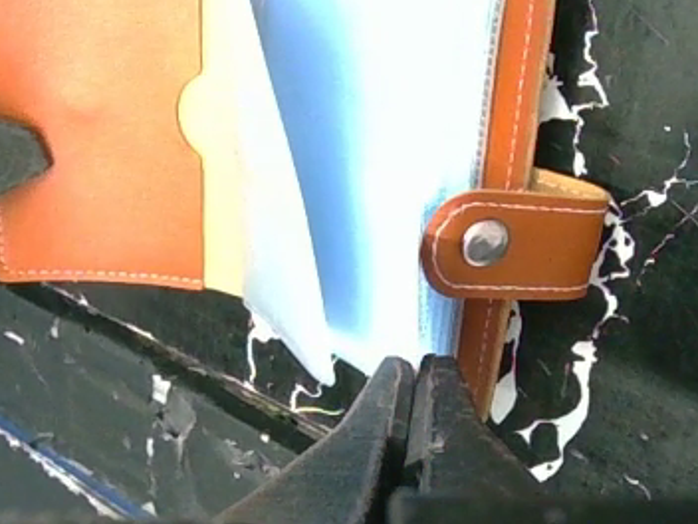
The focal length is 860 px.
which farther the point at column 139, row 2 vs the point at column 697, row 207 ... point at column 139, row 2
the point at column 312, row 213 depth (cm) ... 19.9
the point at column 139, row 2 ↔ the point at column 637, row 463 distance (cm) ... 16.2
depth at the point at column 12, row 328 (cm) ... 34.5
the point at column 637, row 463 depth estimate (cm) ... 19.5
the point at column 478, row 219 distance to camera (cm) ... 16.0
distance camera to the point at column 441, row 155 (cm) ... 17.0
